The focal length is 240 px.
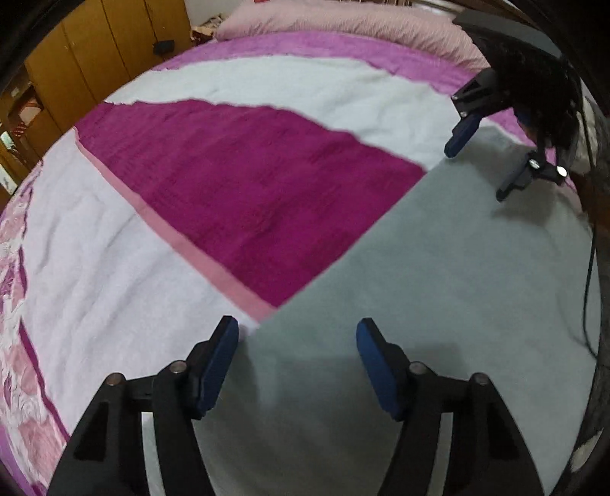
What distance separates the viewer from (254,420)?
9.9cm

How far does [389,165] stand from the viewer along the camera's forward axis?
18.8 cm

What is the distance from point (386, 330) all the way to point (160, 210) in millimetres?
199

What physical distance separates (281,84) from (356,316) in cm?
35.2

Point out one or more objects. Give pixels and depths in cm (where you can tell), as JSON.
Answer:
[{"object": "pale grey-green pants", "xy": [438, 286], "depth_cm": 12.0}, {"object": "bedspread", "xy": [114, 267], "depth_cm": 15.6}, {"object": "pink duvet", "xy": [343, 23]}]

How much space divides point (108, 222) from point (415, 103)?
0.421 m

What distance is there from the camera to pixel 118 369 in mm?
117

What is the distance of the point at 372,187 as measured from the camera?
0.176 meters

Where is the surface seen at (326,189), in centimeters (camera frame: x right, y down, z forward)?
(2.5, -5.6, 17.8)

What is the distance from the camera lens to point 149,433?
9.6 centimetres

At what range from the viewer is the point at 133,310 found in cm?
13.8

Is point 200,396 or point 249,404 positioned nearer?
point 200,396

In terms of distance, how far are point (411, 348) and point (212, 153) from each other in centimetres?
24.0

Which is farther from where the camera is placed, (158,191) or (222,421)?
(158,191)

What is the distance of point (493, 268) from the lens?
0.118m

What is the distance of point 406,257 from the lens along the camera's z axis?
0.438ft

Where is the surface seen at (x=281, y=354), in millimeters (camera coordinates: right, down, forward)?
(-7, 49, 115)

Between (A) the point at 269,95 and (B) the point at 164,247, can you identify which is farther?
(A) the point at 269,95
